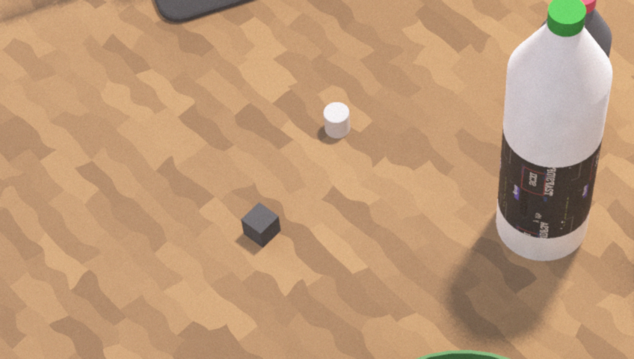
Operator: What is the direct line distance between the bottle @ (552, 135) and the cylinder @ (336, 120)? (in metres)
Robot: about 0.30 m
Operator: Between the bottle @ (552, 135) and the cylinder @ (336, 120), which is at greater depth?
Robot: the cylinder
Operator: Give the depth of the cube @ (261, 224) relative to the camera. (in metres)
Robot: about 1.39 m
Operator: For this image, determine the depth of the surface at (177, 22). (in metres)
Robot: about 1.58 m
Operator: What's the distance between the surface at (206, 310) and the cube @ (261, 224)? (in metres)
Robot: about 0.10 m
